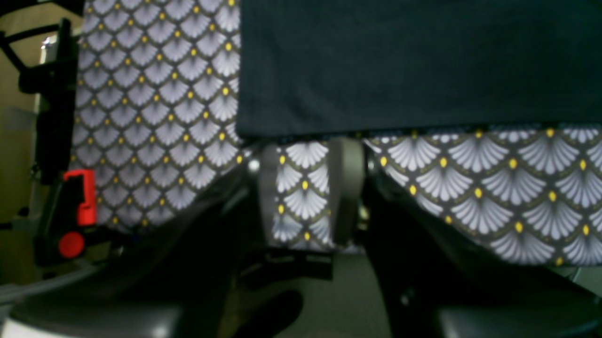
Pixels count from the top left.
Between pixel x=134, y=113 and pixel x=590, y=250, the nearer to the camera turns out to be pixel x=590, y=250.
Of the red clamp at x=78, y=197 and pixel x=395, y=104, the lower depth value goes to pixel x=395, y=104.
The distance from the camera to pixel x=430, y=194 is 17.2 centimetres.
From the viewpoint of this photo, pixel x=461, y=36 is 17.3 centimetres away.
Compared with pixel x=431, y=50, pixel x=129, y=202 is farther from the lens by 6.9 centimetres.
